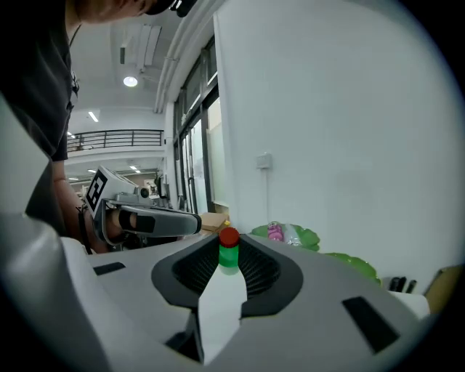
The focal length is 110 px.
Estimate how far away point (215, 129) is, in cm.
165.4
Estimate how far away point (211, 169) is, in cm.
184.8
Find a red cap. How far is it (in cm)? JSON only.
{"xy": [228, 235], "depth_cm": 10.2}
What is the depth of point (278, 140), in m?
0.56
